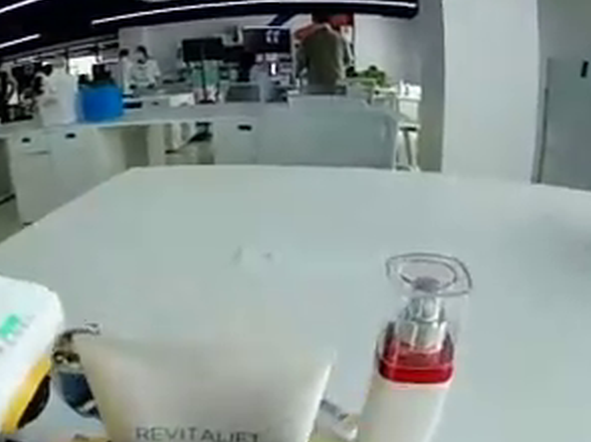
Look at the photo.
The surface at <11, 256> sits deeper in the scene than the surface at <157, 352>, by 486 millimeters.
The surface at <527, 109> sits deeper in the scene than the surface at <314, 376>, by 2373 millimeters.
The surface at <529, 406> sits deeper in the scene than the surface at <183, 420>, by 219 millimeters.
A string stretched from the surface at <527, 109> to the surface at <244, 203> would measure 2463 millimeters.
